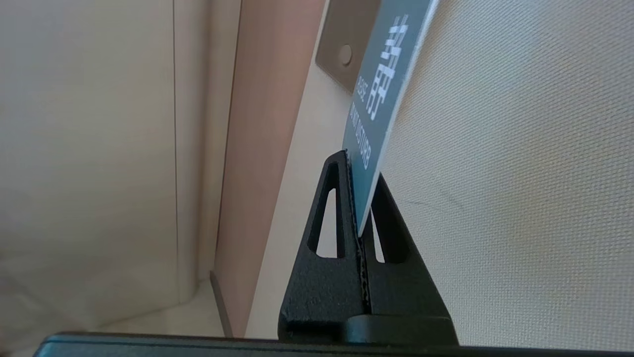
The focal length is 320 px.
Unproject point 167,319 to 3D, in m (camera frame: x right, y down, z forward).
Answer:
(-0.406, 0.373, 0.856)

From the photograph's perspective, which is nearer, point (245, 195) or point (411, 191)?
point (411, 191)

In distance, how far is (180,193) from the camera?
0.667 meters

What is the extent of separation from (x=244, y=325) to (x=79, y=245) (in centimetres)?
37.1

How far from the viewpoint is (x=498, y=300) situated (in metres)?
0.150

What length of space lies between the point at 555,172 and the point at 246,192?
1.769ft

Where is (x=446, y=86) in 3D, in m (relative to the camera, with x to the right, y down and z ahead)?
(0.065, -0.048, 0.162)

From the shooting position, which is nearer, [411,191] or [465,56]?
[465,56]

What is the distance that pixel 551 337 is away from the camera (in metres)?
0.132

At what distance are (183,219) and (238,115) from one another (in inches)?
11.21

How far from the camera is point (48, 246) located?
1.952 feet

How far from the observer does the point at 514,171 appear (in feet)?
0.449

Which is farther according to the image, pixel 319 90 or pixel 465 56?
pixel 319 90

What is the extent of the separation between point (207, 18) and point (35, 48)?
0.751 ft

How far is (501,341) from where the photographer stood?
155mm

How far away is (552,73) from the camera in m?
0.120

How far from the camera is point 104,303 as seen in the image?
2.503ft
